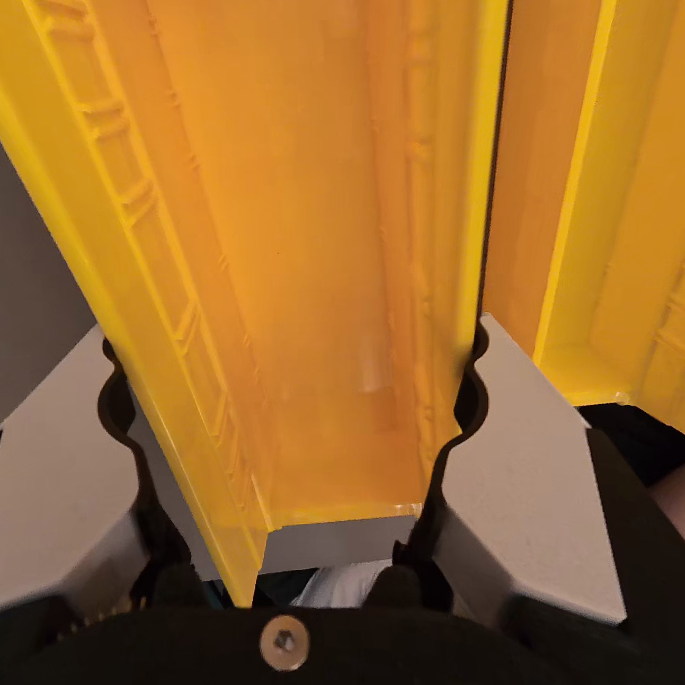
> In this picture, how far from the camera is the spot at pixel [162, 342]? A rough figure will do.
5 in
> How far into the scene is the spot at pixel [492, 88], counting from the camera? A rough figure will do.
4 in
> Give me the depth of the spot at pixel [87, 90]. A rough figure will do.
4 in
> Checking: how far is the spot at pixel [260, 68] from the spot at pixel [652, 190]? A rough figure will do.
9 in
